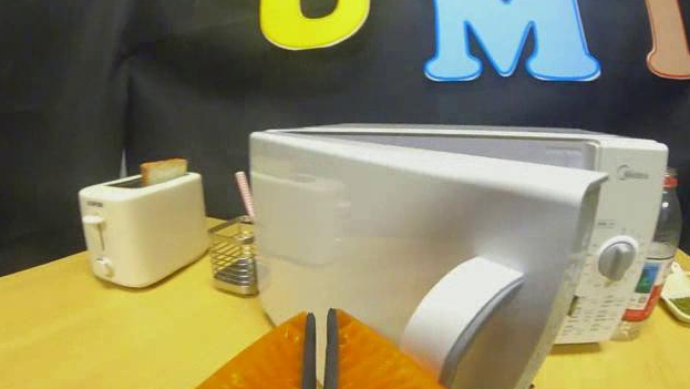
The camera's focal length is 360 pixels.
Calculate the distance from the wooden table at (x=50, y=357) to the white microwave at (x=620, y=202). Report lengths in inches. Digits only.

23.6

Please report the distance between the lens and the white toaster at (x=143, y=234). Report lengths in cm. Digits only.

46.3

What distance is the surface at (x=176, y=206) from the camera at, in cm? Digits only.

53.9

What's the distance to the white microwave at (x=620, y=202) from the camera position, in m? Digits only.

0.242

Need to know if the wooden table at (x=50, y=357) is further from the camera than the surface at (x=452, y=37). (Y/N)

N.

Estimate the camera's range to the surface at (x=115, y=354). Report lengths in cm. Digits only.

30.8

